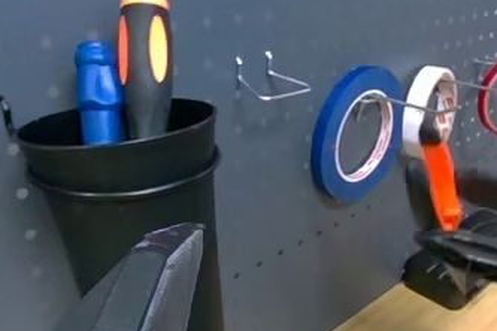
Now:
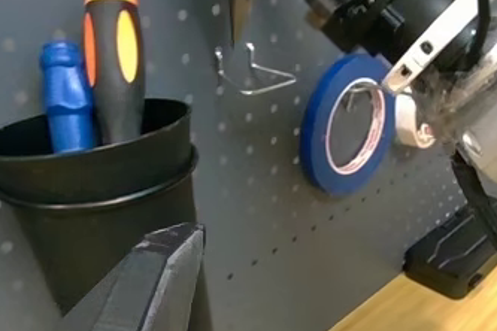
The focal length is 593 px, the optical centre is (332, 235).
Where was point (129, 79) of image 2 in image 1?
[158, 79]
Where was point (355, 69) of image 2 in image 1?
[367, 80]
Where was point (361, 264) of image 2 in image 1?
[363, 271]
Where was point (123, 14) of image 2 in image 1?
[156, 18]
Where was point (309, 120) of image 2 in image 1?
[321, 127]
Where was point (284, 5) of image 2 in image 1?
[302, 16]
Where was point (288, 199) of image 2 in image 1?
[297, 203]
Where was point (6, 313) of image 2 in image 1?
[26, 298]
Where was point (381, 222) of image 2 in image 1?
[384, 231]
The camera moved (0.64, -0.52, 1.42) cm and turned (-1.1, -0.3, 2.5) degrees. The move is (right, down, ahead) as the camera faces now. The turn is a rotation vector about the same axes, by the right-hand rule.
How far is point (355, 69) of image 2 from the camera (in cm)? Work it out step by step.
Match in image 1: (367, 80)
Lens distortion: small
Corrected for the turn = (367, 80) rotated by (1.1, 0.3, -2.5) degrees = (363, 66)
Parallax in x = 363 - 355 = 8 px, too small to triangulate
Depth ~ 44.7 cm
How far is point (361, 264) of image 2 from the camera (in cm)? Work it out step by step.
Match in image 1: (363, 271)
Lens distortion: small
Corrected for the turn = (363, 271) rotated by (1.1, 0.3, -2.5) degrees = (367, 258)
Parallax in x = 367 - 361 = 6 px, too small to triangulate
Depth ~ 55.3 cm
